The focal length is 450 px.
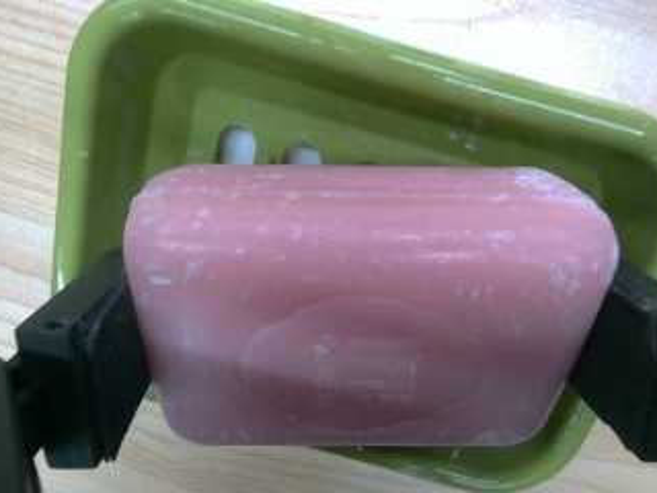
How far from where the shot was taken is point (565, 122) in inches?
3.21

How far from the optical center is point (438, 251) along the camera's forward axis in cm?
6.2

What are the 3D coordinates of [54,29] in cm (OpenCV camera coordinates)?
(-7.2, -5.7, 11.6)

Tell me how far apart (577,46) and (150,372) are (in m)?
0.121

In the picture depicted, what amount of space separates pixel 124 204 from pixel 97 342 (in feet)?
0.166

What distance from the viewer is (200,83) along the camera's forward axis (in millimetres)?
105

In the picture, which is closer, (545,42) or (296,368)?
(296,368)

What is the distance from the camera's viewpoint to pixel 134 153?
0.335 ft

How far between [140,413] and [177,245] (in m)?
0.122

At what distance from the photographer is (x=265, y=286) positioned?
6.4cm

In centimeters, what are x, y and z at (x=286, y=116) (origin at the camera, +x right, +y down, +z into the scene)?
(-1.0, -3.2, 11.0)

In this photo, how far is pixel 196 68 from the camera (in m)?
0.102

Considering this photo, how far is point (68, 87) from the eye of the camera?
84 mm

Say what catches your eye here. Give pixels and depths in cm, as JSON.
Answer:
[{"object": "pink soap", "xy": [368, 309], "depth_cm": 6.6}, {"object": "green dish", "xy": [649, 155], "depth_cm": 8.1}]

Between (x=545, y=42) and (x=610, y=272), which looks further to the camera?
(x=545, y=42)

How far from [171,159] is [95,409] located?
66mm

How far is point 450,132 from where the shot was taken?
0.340ft

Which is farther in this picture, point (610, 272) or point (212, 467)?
point (212, 467)
